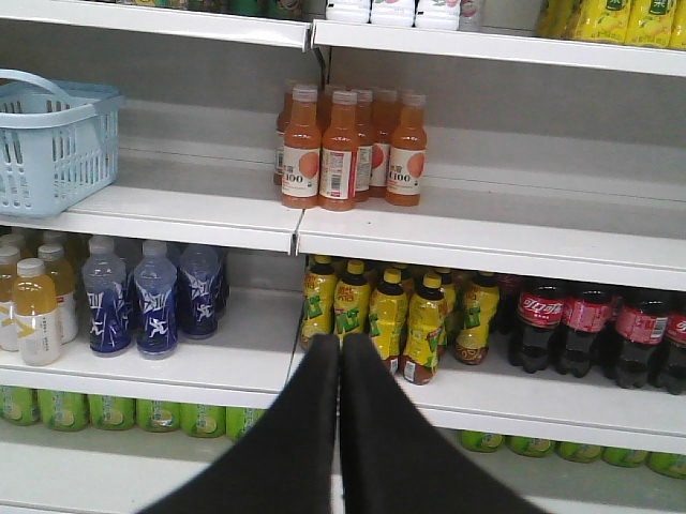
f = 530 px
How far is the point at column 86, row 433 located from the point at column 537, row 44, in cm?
111.7cm
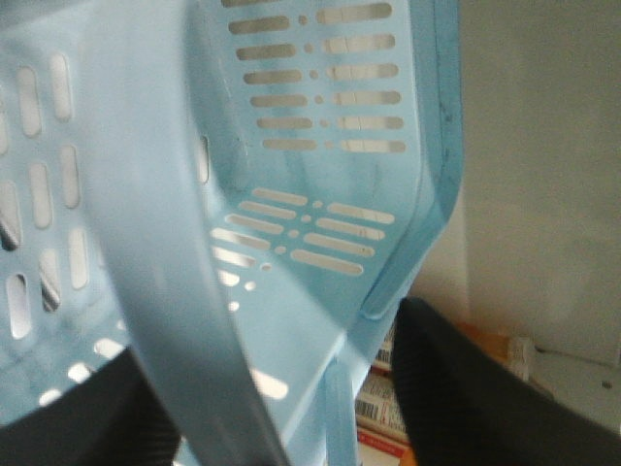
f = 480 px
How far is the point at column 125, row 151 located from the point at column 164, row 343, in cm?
3.2cm
